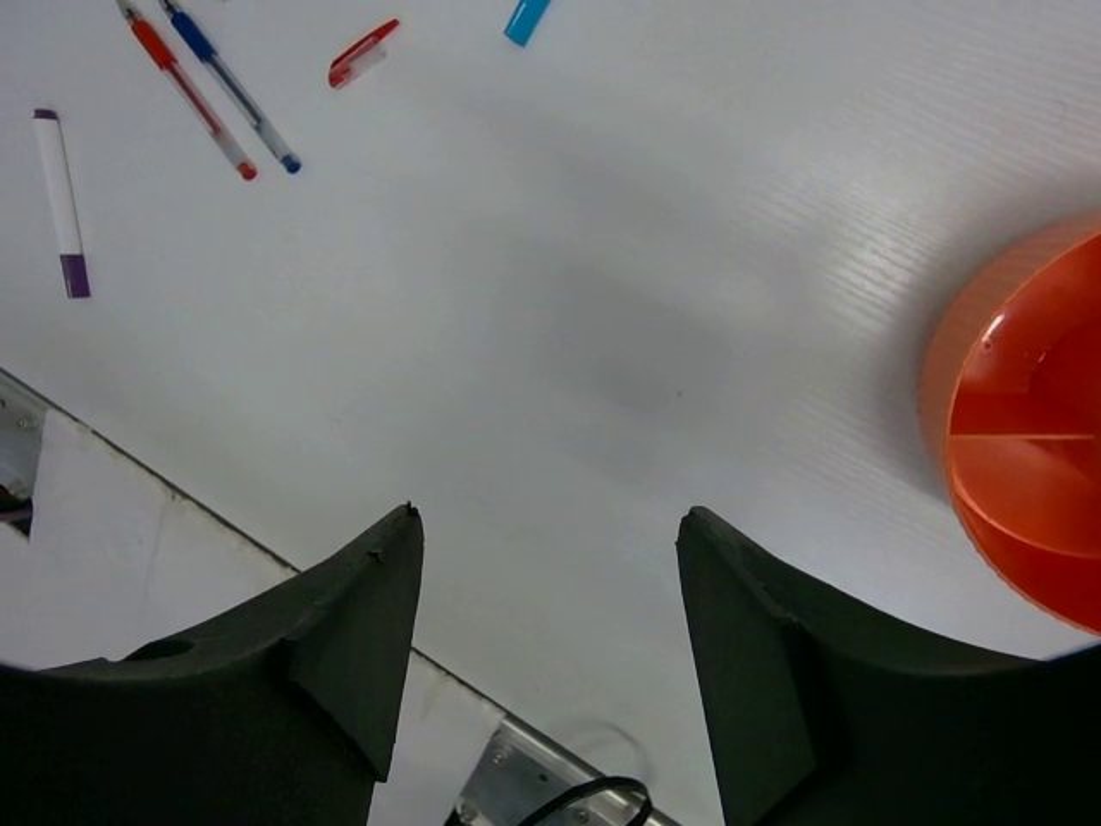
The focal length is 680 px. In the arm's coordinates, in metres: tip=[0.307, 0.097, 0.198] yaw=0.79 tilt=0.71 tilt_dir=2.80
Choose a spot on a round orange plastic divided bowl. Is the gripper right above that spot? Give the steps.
Round orange plastic divided bowl: at (1010, 379)
Going straight down, the gripper lands at: (697, 376)
Offset right in the image ≈ 0.135 m
Offset up in the image ≈ 0.009 m
Image right, in the arm's axes = (cos(yaw), sin(yaw)) = (cos(0.79), sin(0.79)) = (0.704, 0.710)
Image up, in the arm's axes = (-sin(yaw), cos(yaw)) = (-0.710, 0.704)
Move = offset right * image right + offset up * image up = 0.135 * (0.704, 0.710) + 0.009 * (-0.710, 0.704) = (0.089, 0.102) m
Goal = tip + move = (0.307, 0.097) + (0.089, 0.102) = (0.396, 0.199) m
Length of the move = sqrt(0.089^2 + 0.102^2) = 0.135 m
Lined up (within 0.02 m)? 0.135 >= 0.02, so no
